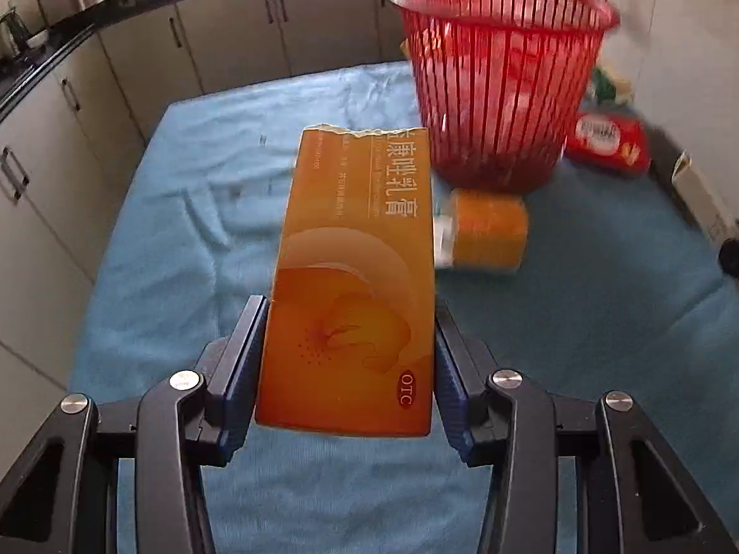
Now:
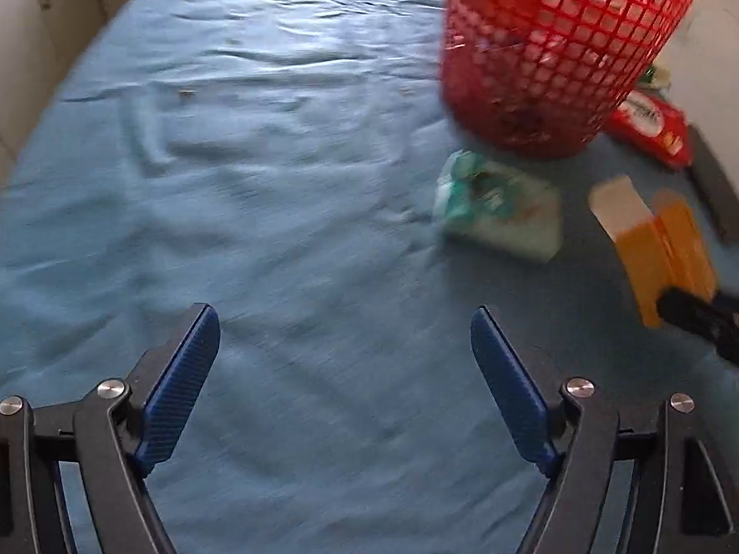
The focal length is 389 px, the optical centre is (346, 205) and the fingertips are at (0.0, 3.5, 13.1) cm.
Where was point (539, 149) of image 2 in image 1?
[508, 188]
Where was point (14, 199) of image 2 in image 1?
[113, 279]
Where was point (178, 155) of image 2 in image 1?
[239, 236]
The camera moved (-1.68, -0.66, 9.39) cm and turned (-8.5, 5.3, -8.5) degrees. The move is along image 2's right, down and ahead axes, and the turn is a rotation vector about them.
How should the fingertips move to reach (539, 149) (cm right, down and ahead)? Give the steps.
Same point in image 1: (508, 188)
Lens distortion: too large to triangulate
Depth by eye ≈ 26.1 cm
Right of the camera ≈ 14.3 cm
Down from the camera ≈ -4.2 cm
From the fingertips = (right, down, depth) - fingertips = (14.3, -4.2, 26.1) - (0.0, 3.5, 13.1) = (14.3, -7.7, 13.0) cm
Would closing now pinch that exact spot? no
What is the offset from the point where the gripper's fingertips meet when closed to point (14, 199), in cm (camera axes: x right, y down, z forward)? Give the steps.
Same point in image 1: (113, 279)
Lens distortion: too large to triangulate
Depth by eye ≈ 20.8 cm
Right of the camera ≈ -24.5 cm
Down from the camera ≈ -0.4 cm
From the fingertips = (right, down, depth) - fingertips = (-24.5, -0.4, 20.8) - (0.0, 3.5, 13.1) = (-24.5, -3.9, 7.7) cm
Would closing now pinch that exact spot? no
